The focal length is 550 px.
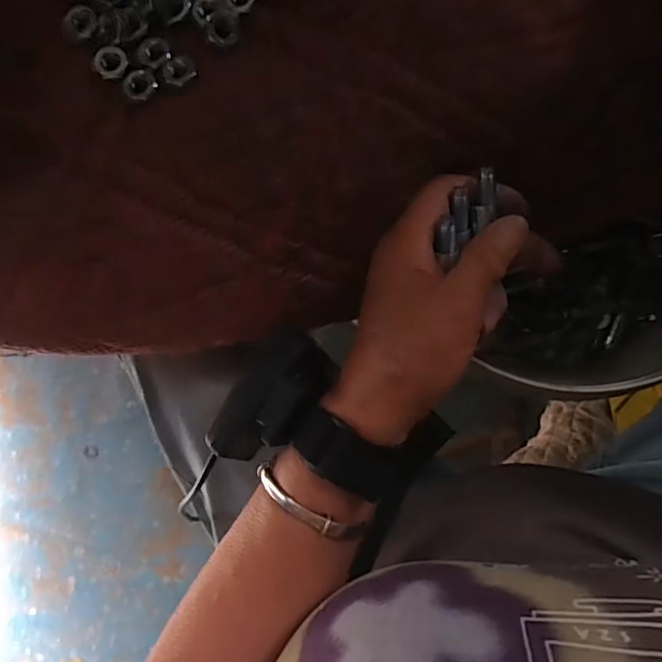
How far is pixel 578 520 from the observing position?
28.0cm

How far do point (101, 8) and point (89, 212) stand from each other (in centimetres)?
9.8

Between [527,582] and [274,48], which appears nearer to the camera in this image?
[527,582]

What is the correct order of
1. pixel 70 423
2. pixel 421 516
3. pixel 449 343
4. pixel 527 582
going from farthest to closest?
1. pixel 70 423
2. pixel 421 516
3. pixel 449 343
4. pixel 527 582

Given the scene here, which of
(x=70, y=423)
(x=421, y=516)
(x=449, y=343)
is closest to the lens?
(x=449, y=343)

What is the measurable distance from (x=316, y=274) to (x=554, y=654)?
20.4 centimetres

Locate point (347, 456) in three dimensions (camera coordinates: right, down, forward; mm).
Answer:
(8, 57, 246)

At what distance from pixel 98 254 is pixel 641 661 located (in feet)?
0.924

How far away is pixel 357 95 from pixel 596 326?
32.8 cm

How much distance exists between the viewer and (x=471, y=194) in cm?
25.6

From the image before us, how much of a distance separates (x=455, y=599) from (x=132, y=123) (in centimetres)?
25.7

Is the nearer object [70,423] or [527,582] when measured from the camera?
[527,582]

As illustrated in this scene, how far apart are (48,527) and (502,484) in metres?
0.751

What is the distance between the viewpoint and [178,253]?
28.2 centimetres

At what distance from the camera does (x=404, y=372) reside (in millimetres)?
239

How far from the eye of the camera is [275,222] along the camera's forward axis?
0.287 meters

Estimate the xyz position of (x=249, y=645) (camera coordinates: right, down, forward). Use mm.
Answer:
(-36, 139, 242)

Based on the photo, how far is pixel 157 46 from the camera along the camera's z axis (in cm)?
26.6

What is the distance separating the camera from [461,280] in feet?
0.804

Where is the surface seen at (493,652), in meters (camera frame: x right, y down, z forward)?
(0.055, 0.109, 0.185)

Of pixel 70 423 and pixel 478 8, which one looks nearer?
pixel 478 8

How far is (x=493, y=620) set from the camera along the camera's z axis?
0.195 metres

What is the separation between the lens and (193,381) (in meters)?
0.356
